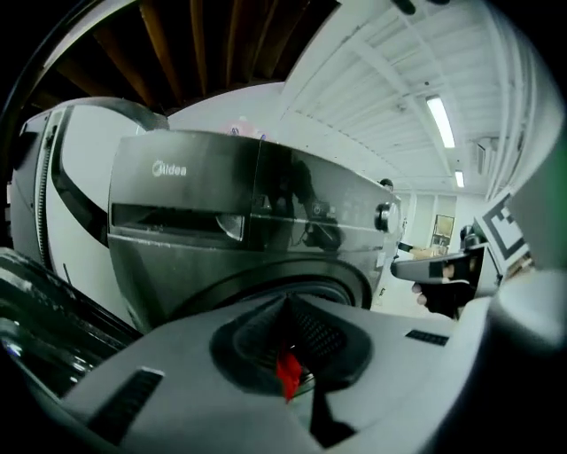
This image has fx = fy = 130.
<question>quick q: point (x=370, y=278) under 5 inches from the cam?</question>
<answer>No.</answer>
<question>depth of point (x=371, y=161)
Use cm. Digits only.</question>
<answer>308.7</answer>
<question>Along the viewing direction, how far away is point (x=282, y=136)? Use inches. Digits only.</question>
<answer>114.7</answer>
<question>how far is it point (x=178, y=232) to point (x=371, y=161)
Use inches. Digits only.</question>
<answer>170.6</answer>
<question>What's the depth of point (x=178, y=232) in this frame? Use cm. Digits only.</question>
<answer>12.2</answer>
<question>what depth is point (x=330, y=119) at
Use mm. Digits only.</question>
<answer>1978</answer>
